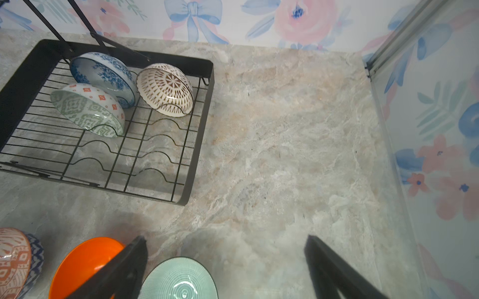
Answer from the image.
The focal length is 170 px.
[request] distance left right from fingers to the orange-patterned bowl seen at <90, 256>? In inches, please. Reply in plain English.
[reply] Approximately 8.5 in to the left.
[request] What advance is still needed to bring the fingertips level with the blue-white bowl seen at <95, 69>? In inches, please. Reply in plain English.
[reply] About 13.1 in, forward only.
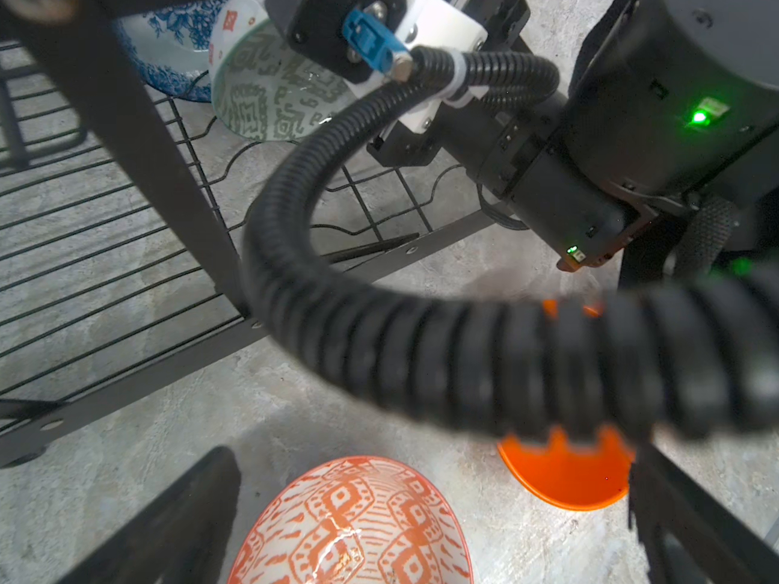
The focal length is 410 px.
[request] distance left right from fingers to the bowl seen at <361, 525>? In inches, please. Reply in plain English.
[reply] Approximately 1.6 in to the left.
[request] What advance is still needed to bring the fingertips level with the dish rack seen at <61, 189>? In inches, please. Reply in plain English.
[reply] About 7.9 in, forward only.
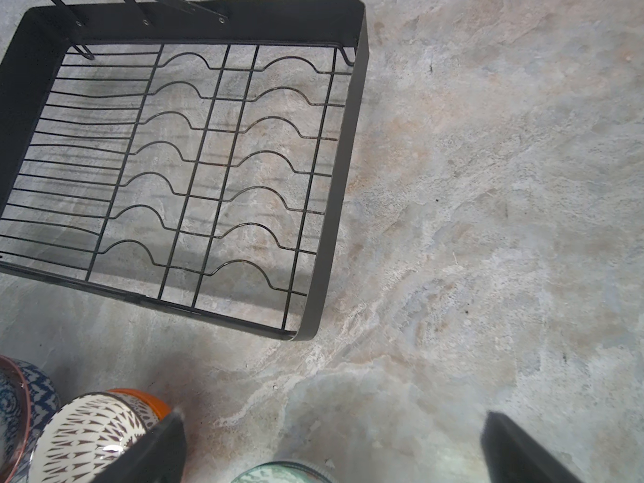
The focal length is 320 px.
[request] distance left right from fingers to the dish rack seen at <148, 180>? In inches, please. Reply in plain English.
[reply] Approximately 8.2 in to the left.
[request] What advance is still needed to bring the fingertips level with the dish rack? In inches, please. Reply in plain English.
[reply] About 11.6 in, forward only.
